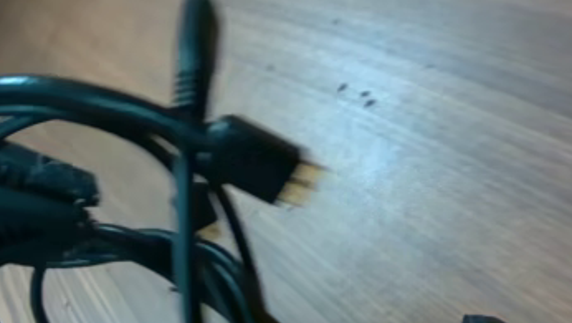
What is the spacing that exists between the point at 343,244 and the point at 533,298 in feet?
0.36

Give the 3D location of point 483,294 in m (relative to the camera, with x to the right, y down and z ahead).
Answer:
(0.101, 0.068, 0.292)

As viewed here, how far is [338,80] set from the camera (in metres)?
0.39

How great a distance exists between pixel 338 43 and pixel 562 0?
14.5 centimetres

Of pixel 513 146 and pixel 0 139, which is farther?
pixel 513 146

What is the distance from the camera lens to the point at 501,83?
1.054ft

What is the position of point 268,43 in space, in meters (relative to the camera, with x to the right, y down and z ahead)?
(-0.015, -0.098, 0.444)

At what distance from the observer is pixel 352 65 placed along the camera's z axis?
0.39m

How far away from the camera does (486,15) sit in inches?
13.38

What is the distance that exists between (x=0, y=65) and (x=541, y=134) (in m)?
0.76

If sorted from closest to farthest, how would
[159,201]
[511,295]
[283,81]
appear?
1. [511,295]
2. [283,81]
3. [159,201]

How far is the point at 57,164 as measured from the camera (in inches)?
6.74

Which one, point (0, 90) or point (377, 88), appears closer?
point (0, 90)

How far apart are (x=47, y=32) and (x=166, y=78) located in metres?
0.31

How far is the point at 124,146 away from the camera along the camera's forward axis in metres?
0.52

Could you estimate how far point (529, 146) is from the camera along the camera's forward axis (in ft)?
0.99

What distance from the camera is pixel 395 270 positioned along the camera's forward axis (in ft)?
1.06

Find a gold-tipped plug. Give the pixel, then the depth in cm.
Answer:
(271, 166), 13.1 cm

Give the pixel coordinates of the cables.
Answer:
[116, 105]
